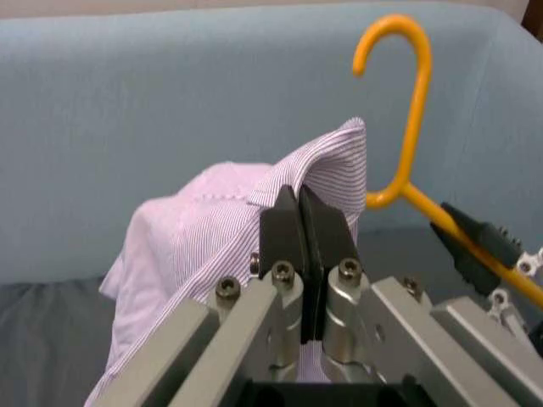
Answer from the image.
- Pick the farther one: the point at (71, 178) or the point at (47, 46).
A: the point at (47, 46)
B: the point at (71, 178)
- B
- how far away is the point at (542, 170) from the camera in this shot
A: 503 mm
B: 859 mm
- A
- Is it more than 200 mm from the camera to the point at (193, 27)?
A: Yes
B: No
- A
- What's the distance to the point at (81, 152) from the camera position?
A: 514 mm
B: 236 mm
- A
